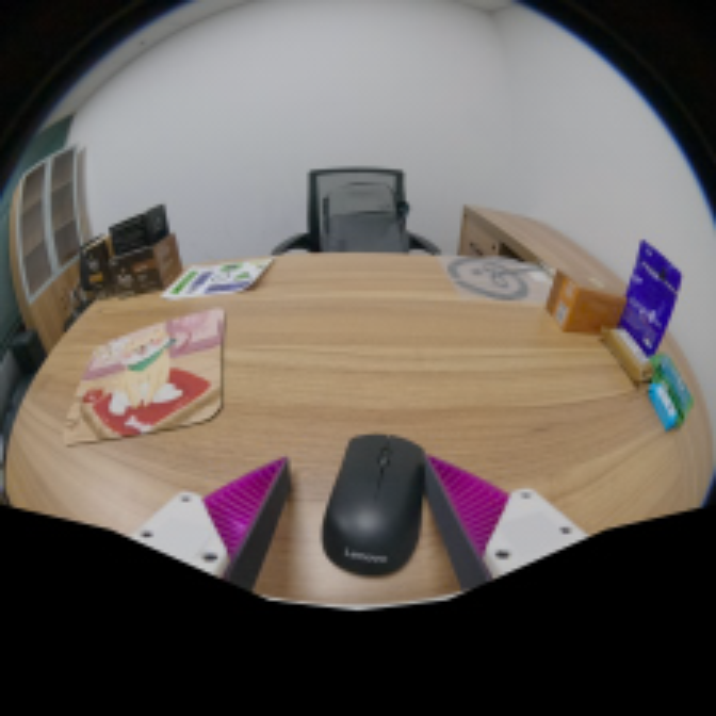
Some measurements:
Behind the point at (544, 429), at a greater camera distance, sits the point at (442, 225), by 50.5 inches.
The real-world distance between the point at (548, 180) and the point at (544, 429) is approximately 56.8 inches.
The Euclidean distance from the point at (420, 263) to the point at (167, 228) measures 20.3 inches.
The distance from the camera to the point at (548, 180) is 37.0 inches.
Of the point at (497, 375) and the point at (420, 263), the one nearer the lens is the point at (497, 375).
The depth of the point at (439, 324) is 13.5 inches.
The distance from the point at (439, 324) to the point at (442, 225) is 56.6 inches.
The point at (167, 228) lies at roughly 16.6 inches from the camera.
